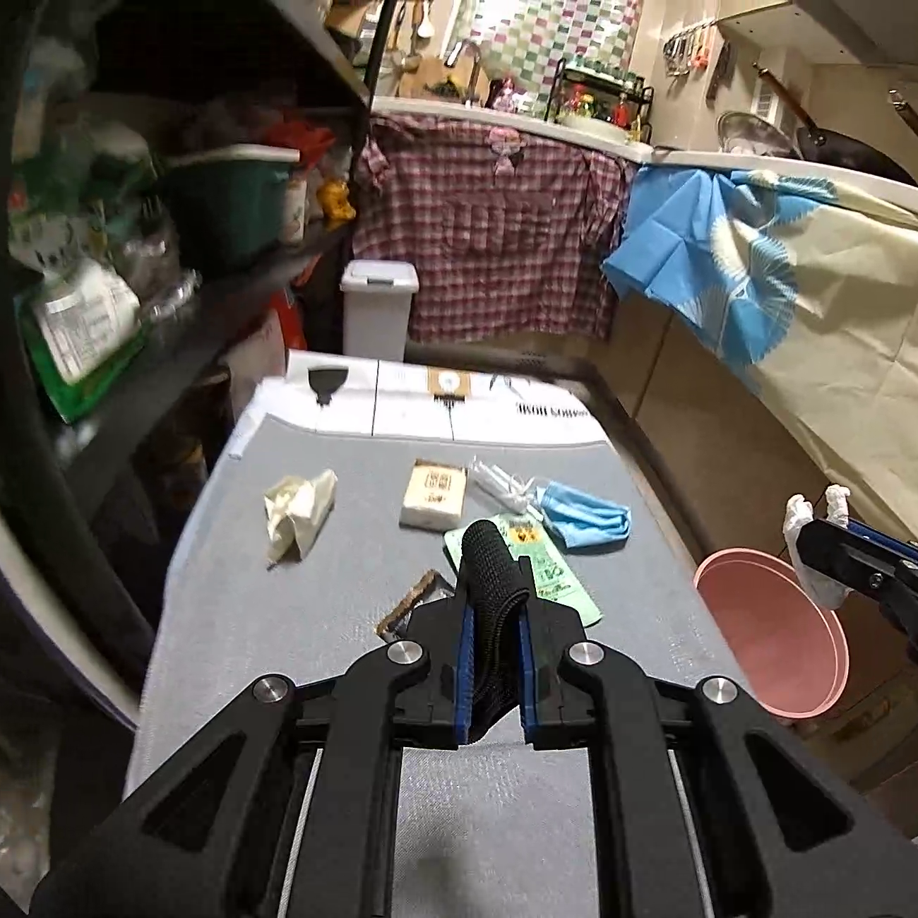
[request] Is it accurate to tell a viewer of this photo that the small beige packet at 433,494 sits on the left side of the blue face mask?
[A] no [B] yes
[reply] [B] yes
[request] If the photo were flipped horizontally, which side would the crumpled cream tissue be on, left or right?
[A] left [B] right
[reply] [B] right
[request] If the crumpled cream tissue is nudged a bit to the left in the camera view, does the horizontal gap between it and the green printed wrapper shrink?
[A] yes [B] no
[reply] [B] no
